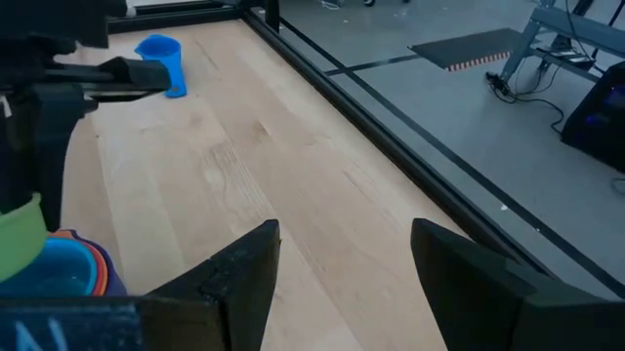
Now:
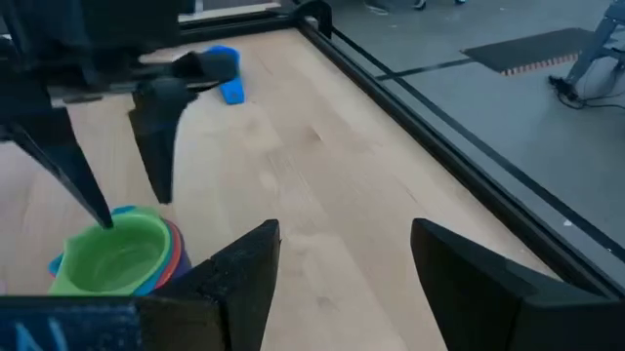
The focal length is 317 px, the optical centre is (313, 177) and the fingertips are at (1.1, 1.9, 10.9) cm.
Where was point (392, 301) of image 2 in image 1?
[342, 294]
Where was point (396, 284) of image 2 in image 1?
[347, 276]
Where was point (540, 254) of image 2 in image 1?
[477, 240]
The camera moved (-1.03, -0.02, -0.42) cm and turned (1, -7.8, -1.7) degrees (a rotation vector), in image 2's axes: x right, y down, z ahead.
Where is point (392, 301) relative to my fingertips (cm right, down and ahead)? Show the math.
Match in image 1: (342, 294)
Lens distortion: small
Without the rotation = (342, 294) rotated by (-1, 7.8, 1.7) degrees = (383, 304)
Parallax in x = 383 - 392 = -9 px, too small to triangulate
Estimated depth ≈ 26.1 cm
Right of the camera = (x - centre x) × depth / focal length = (392 - 313) × 26.1 / 317 = 6.5 cm
Down from the camera = (y - centre y) × depth / focal length = (301 - 177) × 26.1 / 317 = 10.2 cm
From the fingertips = (right, down, depth) - fingertips = (6.5, 10.2, 26.1) - (1.1, 1.9, 10.9) = (5.4, 8.3, 15.2) cm
Between the fingers? no
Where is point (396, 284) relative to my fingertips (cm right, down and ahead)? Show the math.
Match in image 1: (347, 276)
Lens distortion: small, but the shift is too small to rely on once the turn is undone
Estimated depth ≈ 27.2 cm
Right of the camera = (x - centre x) × depth / focal length = (396 - 313) × 27.2 / 317 = 7.1 cm
Down from the camera = (y - centre y) × depth / focal length = (284 - 177) × 27.2 / 317 = 9.2 cm
From the fingertips = (right, down, depth) - fingertips = (7.1, 9.2, 27.2) - (1.1, 1.9, 10.9) = (6.0, 7.3, 16.3) cm
Between the fingers? no
